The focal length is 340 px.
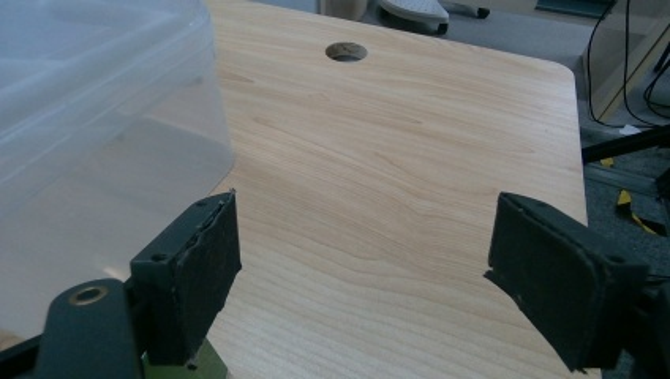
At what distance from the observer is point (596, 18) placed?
1.102 meters

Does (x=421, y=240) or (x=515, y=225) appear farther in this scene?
(x=421, y=240)

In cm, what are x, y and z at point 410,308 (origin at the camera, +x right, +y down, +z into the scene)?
(4.4, 6.9, 19.8)

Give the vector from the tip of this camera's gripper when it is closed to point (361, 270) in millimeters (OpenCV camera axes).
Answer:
(8, 42, 102)

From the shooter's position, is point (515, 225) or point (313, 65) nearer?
point (515, 225)

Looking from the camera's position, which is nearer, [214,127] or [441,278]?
[441,278]

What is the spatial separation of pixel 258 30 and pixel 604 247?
1.496 ft

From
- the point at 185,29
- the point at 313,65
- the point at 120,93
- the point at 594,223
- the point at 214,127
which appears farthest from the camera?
the point at 594,223

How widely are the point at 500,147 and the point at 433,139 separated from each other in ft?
0.186

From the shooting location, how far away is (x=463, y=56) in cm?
40.4

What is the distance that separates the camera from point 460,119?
321 millimetres

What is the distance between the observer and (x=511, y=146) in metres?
0.296

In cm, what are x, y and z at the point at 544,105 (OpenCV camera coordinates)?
(21.0, -8.5, 34.0)

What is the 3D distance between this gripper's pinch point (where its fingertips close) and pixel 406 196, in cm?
15.0

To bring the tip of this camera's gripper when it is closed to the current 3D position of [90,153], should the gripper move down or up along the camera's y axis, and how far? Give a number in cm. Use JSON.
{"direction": "up", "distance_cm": 2.5}

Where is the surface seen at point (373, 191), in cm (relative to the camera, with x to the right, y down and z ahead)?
(3.0, 0.1, 25.7)

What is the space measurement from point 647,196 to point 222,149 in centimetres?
130.4

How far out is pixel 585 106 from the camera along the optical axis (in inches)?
52.77

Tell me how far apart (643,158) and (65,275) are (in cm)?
153.7

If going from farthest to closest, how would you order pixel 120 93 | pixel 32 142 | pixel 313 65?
pixel 313 65
pixel 120 93
pixel 32 142

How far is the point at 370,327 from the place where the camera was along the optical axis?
0.624 ft

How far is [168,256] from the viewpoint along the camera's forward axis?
6.5 cm

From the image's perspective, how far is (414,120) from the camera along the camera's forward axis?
1.039 feet

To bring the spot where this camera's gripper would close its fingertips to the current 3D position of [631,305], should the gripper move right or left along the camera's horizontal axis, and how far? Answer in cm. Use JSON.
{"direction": "right", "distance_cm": 4.5}

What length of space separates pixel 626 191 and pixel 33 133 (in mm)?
1360

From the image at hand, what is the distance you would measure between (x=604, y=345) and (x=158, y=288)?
0.085m

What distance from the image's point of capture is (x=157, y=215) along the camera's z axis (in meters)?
0.210
